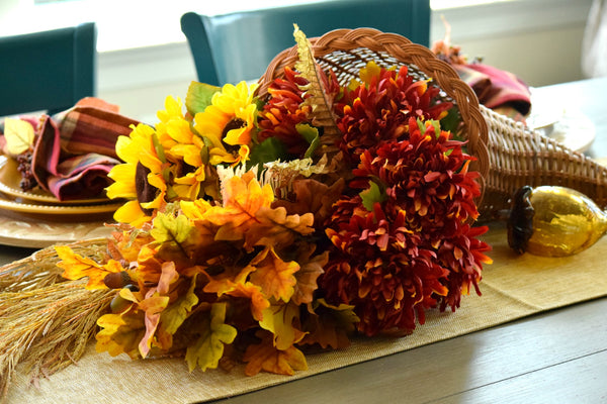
The artificial flower arrangement at pixel (x=286, y=221) appears at a camera distance of 104 cm.
The plaid napkin at pixel (x=78, y=149) lies at roughly 139 cm from the camera.
Between the spot at (x=271, y=285) and the spot at (x=96, y=206), the one closer to the camera is the spot at (x=271, y=285).
The real-world distance between the artificial flower arrangement at pixel (x=286, y=221) and the plaid napkin at pixel (x=78, y=149) is approximately 46 cm.
The camera sees the yellow sunflower at pixel (x=138, y=176) at a depth of 124 cm.
Seen from the camera, the spot at (x=194, y=165) lies at a depth of 121 cm.
